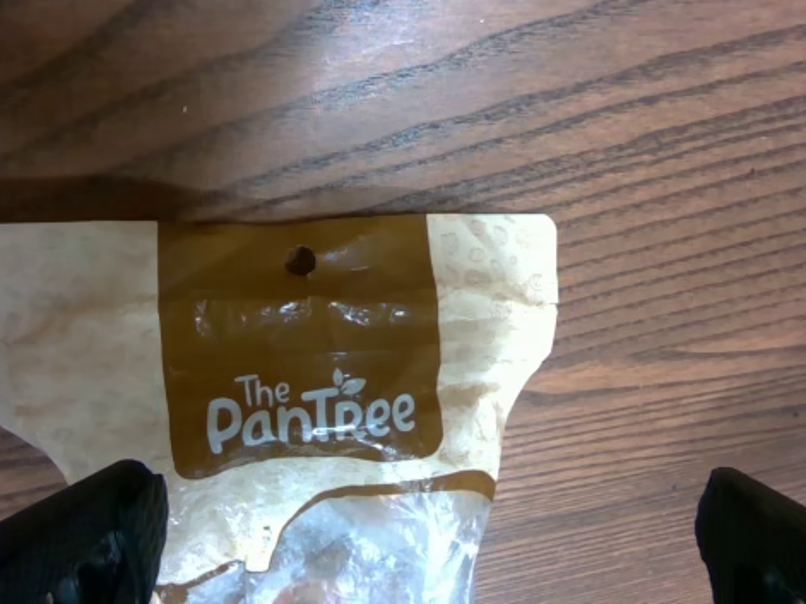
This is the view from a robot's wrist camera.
Operator: Does reaching the bag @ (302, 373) mean moving the hand left or right? Answer in a sentence.
Robot: Relative to the gripper, the bag is on the left.
Operator: tcp to the bag along the approach axis, how far
Roughly is fine. Answer in a sentence.
Robot: Only counting the approach direction, the bag is forward of the fingertip plane by 0.05 m.
